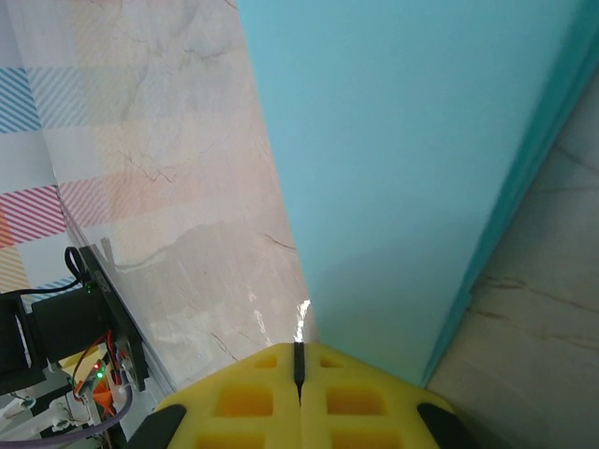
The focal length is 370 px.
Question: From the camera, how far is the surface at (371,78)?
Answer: approx. 58 millimetres

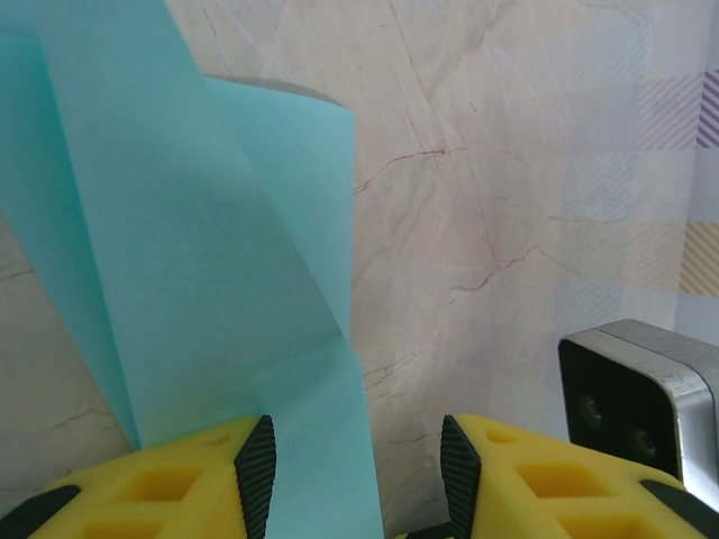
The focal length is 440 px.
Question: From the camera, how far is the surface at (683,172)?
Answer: approx. 433 millimetres

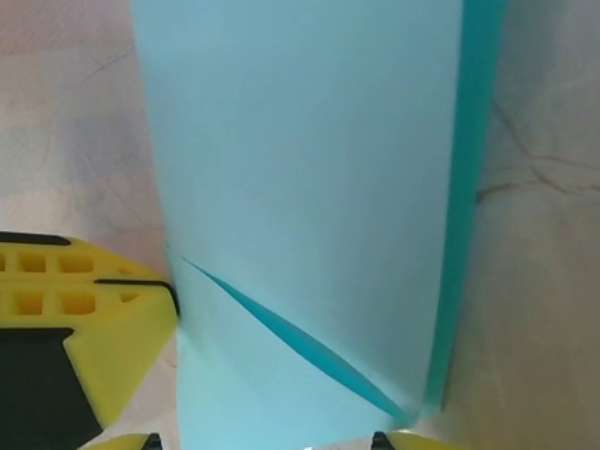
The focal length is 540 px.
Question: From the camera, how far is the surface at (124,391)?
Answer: approx. 144 millimetres

